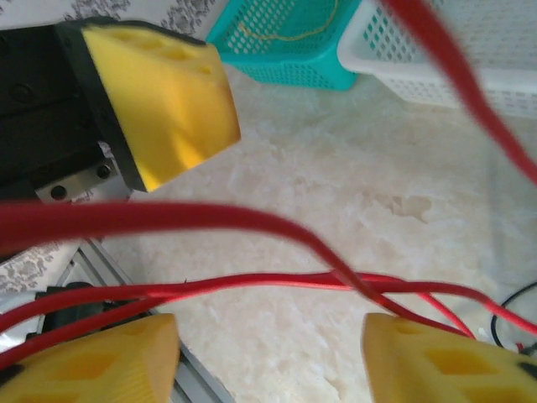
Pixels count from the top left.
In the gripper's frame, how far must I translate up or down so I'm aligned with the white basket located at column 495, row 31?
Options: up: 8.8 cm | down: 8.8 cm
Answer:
up: 8.8 cm
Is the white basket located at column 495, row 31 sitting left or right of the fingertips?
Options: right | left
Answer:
right
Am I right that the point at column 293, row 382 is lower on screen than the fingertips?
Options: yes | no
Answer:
yes
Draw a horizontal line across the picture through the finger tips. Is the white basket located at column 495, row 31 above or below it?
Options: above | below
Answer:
above
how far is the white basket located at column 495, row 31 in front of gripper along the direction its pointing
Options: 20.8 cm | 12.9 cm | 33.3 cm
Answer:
33.3 cm
